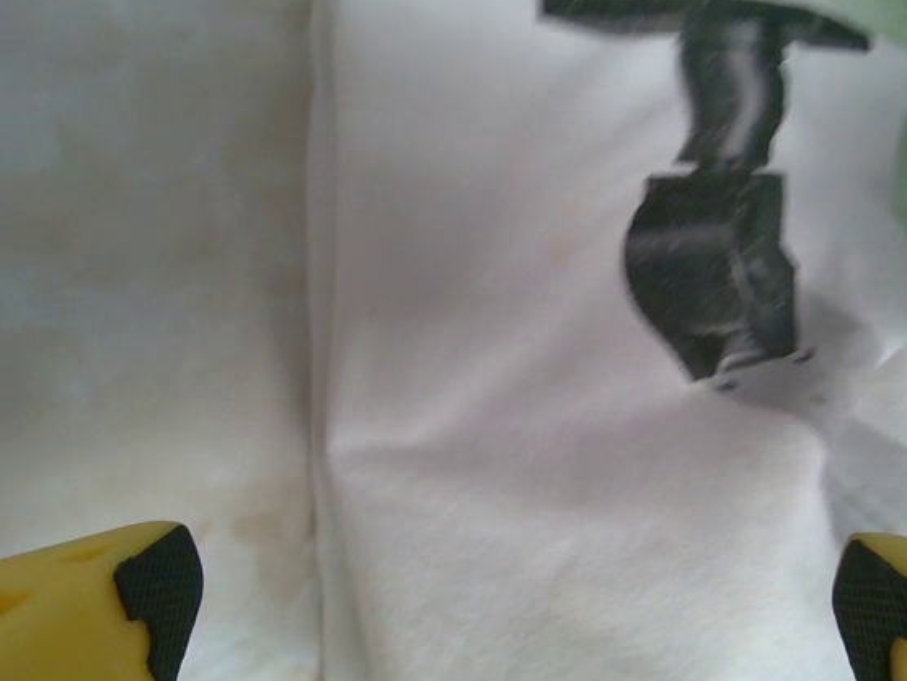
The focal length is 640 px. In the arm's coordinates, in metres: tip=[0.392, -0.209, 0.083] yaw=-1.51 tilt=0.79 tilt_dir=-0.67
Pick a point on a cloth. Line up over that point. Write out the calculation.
Cloth: at (519, 451)
Where the gripper would land: (383, 507)
Gap right in the image ≈ 0.032 m
Gap up in the image ≈ 0.011 m
Image right, in the arm's axes = (cos(yaw), sin(yaw)) = (cos(-1.51), sin(-1.51)) = (0.061, -0.998)
Image up, in the arm's axes = (-sin(yaw), cos(yaw)) = (0.998, 0.061)
Move = gap right × image right + gap up × image up = 0.032 × (0.061, -0.998) + 0.011 × (0.998, 0.061) = (0.013, -0.031) m
Goal = tip + move = (0.392, -0.209) + (0.013, -0.031) = (0.405, -0.240) m
Distance to move = √(0.013² + (-0.031)²) = 0.034 m
Lined up already (within 0.02 m)? 0.034 ≥ 0.02, so no
